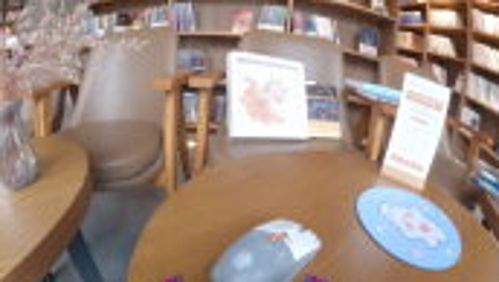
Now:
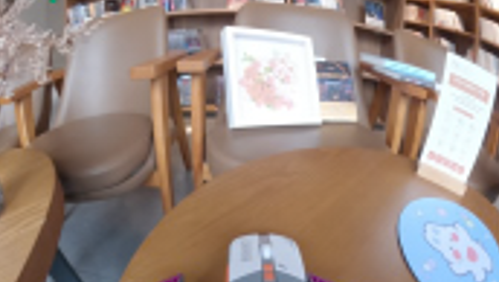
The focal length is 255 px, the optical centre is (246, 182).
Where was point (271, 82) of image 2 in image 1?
[266, 101]
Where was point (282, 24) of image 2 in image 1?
[279, 51]
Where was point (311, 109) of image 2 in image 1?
[300, 125]
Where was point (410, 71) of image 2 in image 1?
[389, 93]
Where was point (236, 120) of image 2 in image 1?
[235, 131]
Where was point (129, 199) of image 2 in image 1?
[131, 201]
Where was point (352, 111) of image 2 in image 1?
[336, 129]
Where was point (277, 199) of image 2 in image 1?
[265, 179]
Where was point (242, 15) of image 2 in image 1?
[245, 41]
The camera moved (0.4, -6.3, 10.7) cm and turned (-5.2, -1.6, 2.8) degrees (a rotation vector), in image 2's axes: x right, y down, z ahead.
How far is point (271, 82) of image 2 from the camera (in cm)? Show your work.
Same point in image 1: (266, 101)
Lens distortion: small
Without the rotation = (266, 101) rotated by (5.2, 1.6, -2.8) degrees = (269, 73)
Disparity in y = 73 - 82 = -9 px, too small to triangulate
Estimated depth ~ 68.2 cm
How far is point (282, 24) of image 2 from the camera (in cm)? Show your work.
Same point in image 1: (279, 51)
Lens distortion: too large to triangulate
Estimated depth ~ 77.3 cm
